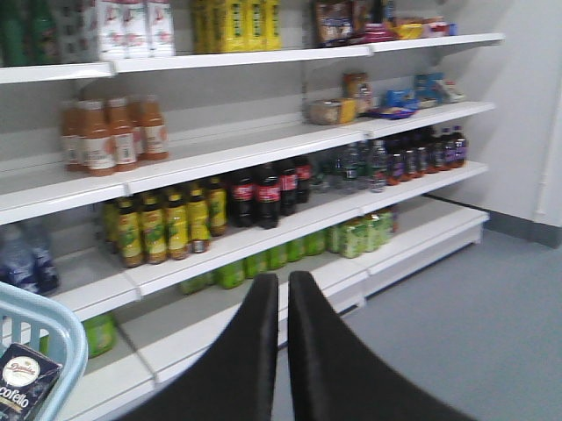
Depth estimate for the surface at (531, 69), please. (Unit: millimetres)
~2111 mm.
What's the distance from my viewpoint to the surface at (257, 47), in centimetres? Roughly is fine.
~139 cm.
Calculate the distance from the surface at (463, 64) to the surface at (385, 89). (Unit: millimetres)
~538 mm.
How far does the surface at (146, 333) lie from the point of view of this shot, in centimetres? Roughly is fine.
~136 cm.
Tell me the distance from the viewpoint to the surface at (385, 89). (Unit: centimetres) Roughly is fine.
~218 cm.
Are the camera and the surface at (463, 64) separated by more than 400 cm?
Nope.
